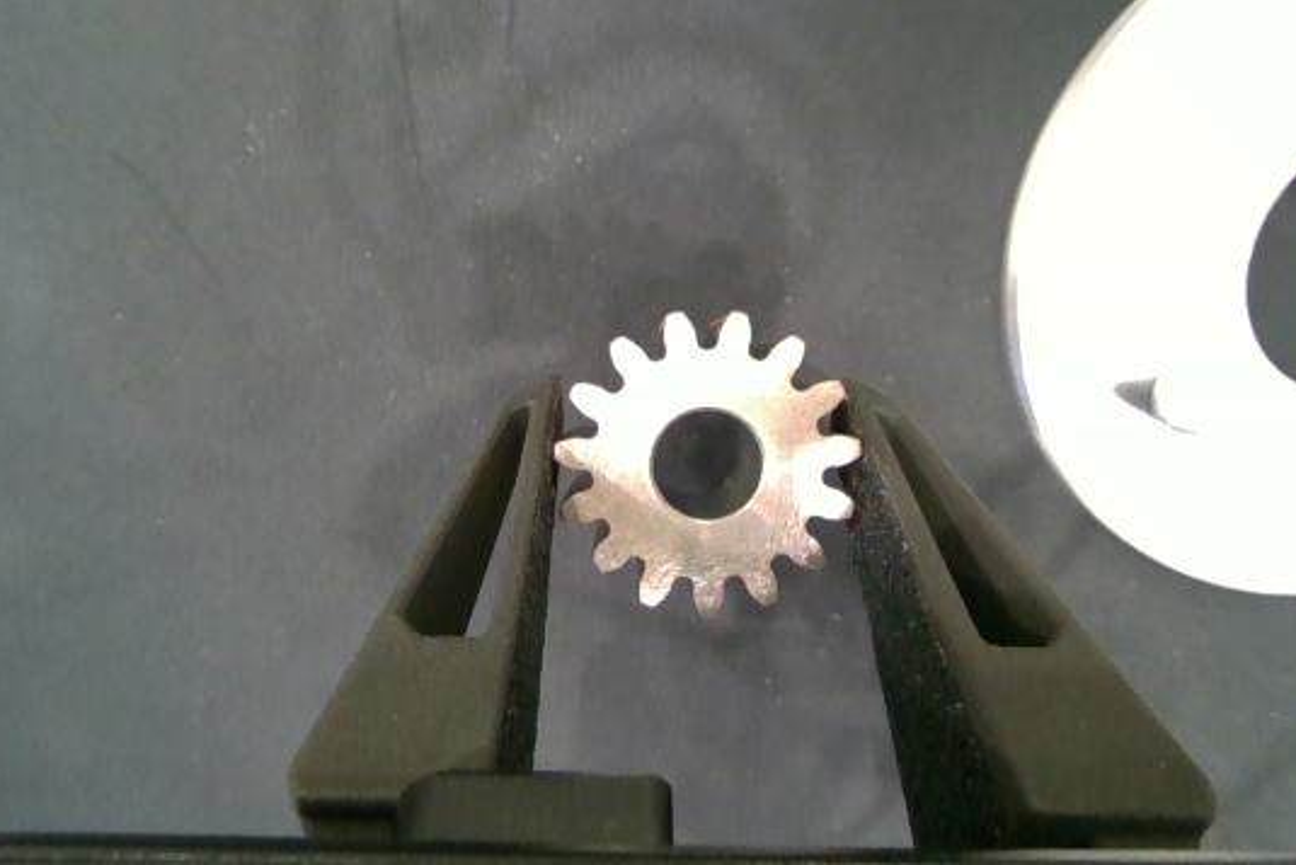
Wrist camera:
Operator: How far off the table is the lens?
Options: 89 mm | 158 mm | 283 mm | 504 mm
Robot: 158 mm
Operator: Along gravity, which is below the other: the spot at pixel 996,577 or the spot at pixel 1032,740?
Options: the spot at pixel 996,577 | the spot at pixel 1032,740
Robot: the spot at pixel 996,577
